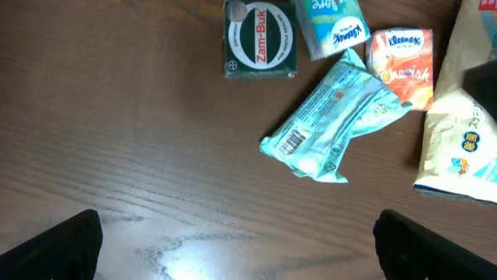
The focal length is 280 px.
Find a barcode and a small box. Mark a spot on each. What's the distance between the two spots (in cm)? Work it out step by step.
Barcode: at (297, 138), depth ~ 24.4 cm
Small box: at (261, 21), depth ~ 23.8 cm
Offset in the image plane ~ 10.4 cm
Depth offset = 24.4 - 23.8 = 0.6 cm
Straight-line distance = sqrt(offset in the image plane**2 + depth offset**2) = sqrt(10.4**2 + 0.6**2) = 10.4 cm
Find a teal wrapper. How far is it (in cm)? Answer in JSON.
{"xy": [351, 107], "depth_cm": 24.1}
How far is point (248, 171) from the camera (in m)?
0.27
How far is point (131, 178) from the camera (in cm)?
25.1
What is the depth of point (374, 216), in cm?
28.5
